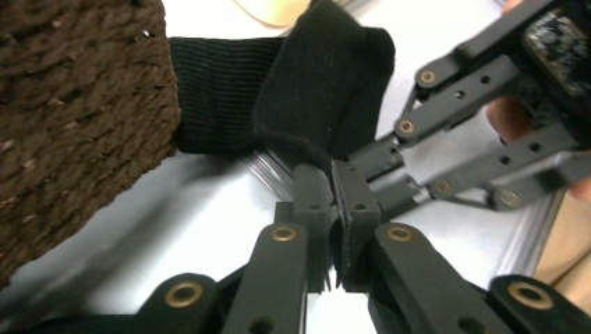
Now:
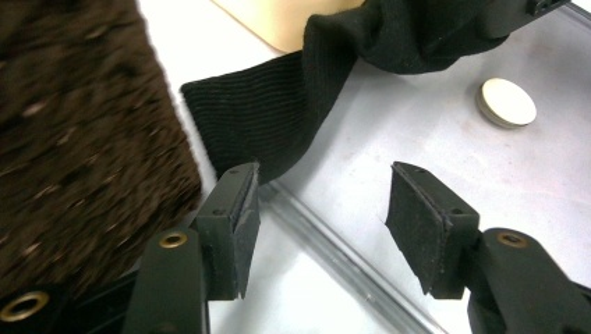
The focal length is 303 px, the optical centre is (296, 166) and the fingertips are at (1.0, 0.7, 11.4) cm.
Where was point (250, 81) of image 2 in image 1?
[235, 52]
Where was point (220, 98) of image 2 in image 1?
[203, 61]
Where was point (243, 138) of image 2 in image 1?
[214, 107]
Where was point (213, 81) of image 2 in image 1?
[201, 42]
